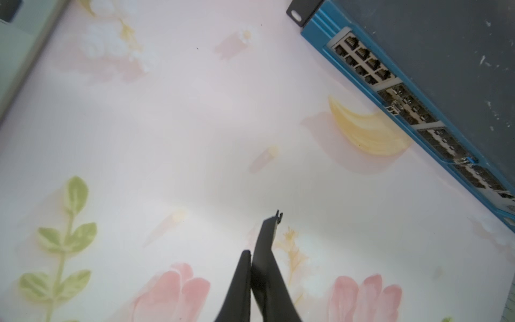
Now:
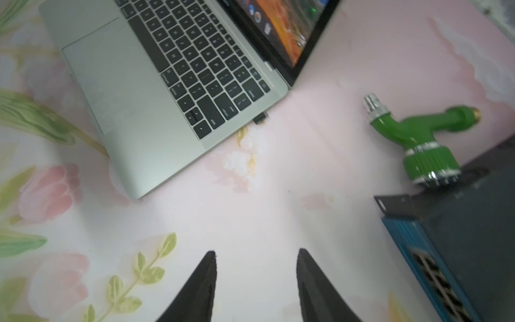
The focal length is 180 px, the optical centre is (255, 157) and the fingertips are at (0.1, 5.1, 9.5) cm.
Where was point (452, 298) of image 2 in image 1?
[372, 63]
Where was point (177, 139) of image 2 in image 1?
out of view
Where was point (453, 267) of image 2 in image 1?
[366, 27]
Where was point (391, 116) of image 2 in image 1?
out of view
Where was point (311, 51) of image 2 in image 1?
out of view
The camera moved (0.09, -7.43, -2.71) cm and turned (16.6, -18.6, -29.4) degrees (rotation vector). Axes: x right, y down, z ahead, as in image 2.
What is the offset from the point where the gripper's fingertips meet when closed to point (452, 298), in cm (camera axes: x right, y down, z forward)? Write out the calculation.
Same point in image 1: (372, 63)
Lens distortion: small, but non-square pixels can throw off triangulation
Depth by eye: about 15.2 cm
Right of the camera: about 16.6 cm
Down from the camera: about 11.1 cm
Offset = (right, down, depth) - fingertips = (16.6, 11.1, 15.2) - (0.1, 5.1, 9.5) = (16.5, 6.0, 5.7) cm
Between the fingers? no
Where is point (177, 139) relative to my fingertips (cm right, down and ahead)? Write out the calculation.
Same point in image 1: out of view, so can't triangulate
Depth by eye: about 20.7 cm
Right of the camera = (x - centre x) * depth / focal length = (177 - 255) * 20.7 / 180 = -9.0 cm
Down from the camera = (y - centre y) * depth / focal length = (139 - 157) * 20.7 / 180 = -2.1 cm
Offset = (right, down, depth) - fingertips = (-9.0, -2.1, 20.7) - (0.1, 5.1, 9.5) = (-9.1, -7.2, 11.2) cm
Between the fingers? no
